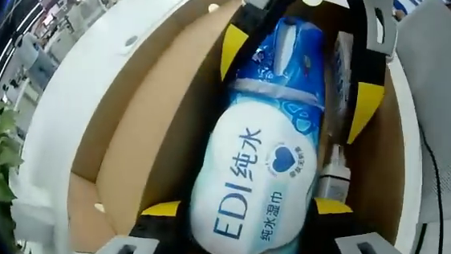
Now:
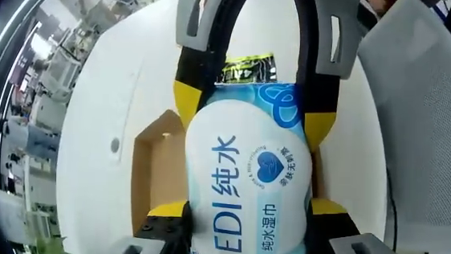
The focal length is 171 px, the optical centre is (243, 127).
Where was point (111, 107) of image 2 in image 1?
[144, 16]
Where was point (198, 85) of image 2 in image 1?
moved
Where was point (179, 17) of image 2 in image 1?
moved
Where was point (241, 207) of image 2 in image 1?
moved
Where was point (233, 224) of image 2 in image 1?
moved
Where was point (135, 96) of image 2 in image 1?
[174, 8]
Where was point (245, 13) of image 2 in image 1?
out of view
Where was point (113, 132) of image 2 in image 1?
[136, 31]
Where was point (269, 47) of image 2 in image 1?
hidden
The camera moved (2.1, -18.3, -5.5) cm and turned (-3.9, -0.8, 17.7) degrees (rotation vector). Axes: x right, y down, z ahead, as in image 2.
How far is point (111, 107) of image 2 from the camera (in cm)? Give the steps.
In image 1: (144, 16)
Lens distortion: too large to triangulate
Depth ≈ 39.2 cm
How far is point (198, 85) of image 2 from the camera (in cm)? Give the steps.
In image 1: it moved, so can't triangulate
Depth ≈ 9.6 cm
